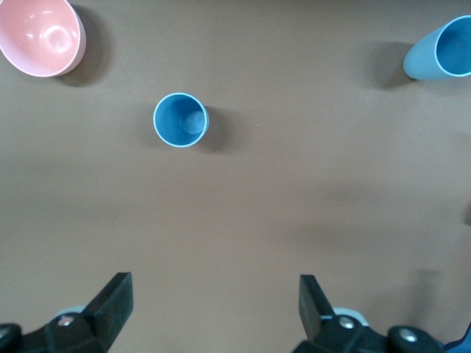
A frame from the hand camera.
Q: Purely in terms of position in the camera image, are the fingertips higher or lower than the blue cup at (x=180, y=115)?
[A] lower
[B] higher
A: A
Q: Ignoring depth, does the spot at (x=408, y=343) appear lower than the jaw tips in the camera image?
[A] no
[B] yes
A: B
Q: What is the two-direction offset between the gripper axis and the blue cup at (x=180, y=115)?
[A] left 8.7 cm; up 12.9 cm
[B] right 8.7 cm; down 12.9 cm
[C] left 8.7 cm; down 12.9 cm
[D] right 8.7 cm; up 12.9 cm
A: A
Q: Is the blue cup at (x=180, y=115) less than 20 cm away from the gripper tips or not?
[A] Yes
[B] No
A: B
